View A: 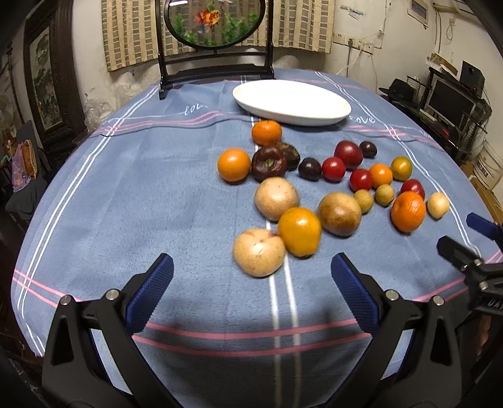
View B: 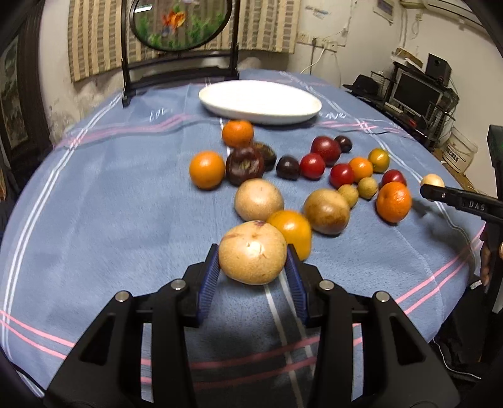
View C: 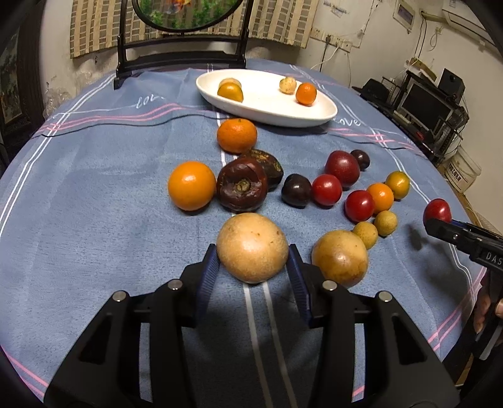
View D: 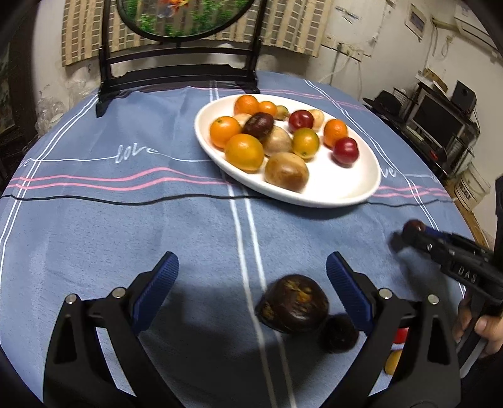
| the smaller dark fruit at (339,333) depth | 97 mm |
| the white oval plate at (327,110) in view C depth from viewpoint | 310 mm |
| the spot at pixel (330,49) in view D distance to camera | 833 mm |
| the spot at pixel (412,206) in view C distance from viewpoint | 208 mm |
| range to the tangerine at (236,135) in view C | 192 mm |
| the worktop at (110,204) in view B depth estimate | 171 mm |
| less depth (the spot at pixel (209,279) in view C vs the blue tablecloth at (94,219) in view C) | the spot at pixel (209,279) in view C |
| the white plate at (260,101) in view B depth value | 399 mm |
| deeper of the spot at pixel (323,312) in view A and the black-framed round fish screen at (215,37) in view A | the black-framed round fish screen at (215,37) in view A |
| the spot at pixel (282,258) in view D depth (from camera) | 152 mm |
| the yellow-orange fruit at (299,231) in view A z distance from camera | 146 mm |
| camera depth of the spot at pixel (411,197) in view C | 222 mm |
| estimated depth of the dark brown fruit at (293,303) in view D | 108 mm |
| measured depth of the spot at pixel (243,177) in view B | 195 mm |
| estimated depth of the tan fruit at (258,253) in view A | 137 mm |
